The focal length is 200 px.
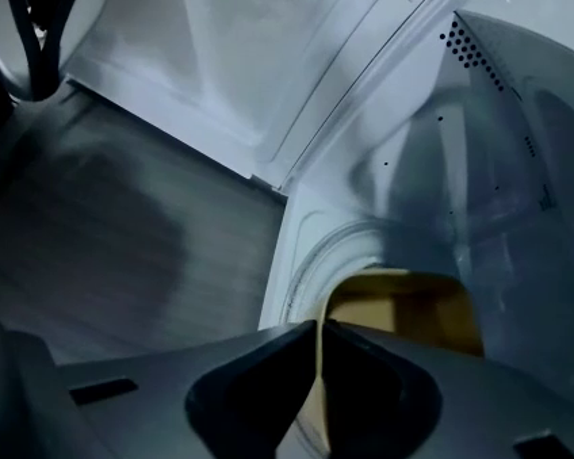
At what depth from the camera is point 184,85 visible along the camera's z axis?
0.518ft

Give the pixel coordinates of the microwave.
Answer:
(567, 180)

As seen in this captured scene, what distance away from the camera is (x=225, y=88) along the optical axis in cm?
15.2

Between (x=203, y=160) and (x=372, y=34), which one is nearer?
(x=372, y=34)

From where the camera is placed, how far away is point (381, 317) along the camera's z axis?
14.3 cm

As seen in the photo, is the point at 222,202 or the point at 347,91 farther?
the point at 222,202

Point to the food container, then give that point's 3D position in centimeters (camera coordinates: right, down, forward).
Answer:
(412, 312), at (10.4, 7.2, 14.7)

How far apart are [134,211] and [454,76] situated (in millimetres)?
263

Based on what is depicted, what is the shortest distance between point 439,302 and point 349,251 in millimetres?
96

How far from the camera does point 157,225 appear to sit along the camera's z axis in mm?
173

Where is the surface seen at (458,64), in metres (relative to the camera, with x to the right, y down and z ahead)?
(0.094, -0.095, 0.070)

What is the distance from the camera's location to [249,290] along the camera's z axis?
18.4cm

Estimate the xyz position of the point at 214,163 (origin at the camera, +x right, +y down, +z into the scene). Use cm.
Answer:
(-8.2, -7.3, 22.0)

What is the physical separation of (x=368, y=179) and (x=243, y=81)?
0.142m

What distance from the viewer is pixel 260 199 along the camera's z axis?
22.7cm

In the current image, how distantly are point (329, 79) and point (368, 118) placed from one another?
0.039 m

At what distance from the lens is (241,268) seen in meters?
0.189

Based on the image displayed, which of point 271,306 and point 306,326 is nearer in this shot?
point 306,326

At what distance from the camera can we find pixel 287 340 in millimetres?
87
